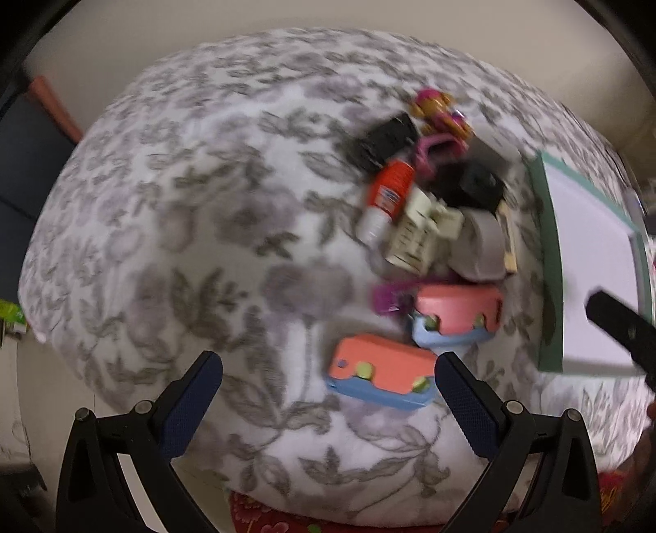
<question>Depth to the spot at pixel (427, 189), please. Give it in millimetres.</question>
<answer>200 millimetres</answer>
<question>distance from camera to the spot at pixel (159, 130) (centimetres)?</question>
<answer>26.3 centimetres</answer>
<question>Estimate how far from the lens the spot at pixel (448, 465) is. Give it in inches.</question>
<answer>5.5 inches</answer>
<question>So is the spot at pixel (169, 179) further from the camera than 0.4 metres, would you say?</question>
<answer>no</answer>
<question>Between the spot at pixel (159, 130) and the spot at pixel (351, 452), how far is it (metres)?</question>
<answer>0.453 metres</answer>
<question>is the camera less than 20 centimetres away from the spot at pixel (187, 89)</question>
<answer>no</answer>
